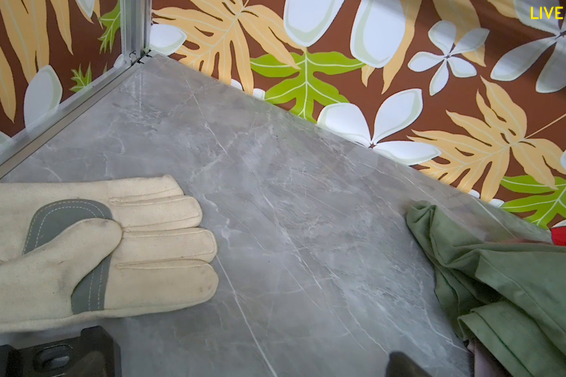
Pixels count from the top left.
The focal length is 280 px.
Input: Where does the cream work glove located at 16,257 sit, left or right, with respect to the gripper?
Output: left
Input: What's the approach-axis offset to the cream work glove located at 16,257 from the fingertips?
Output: 128 mm
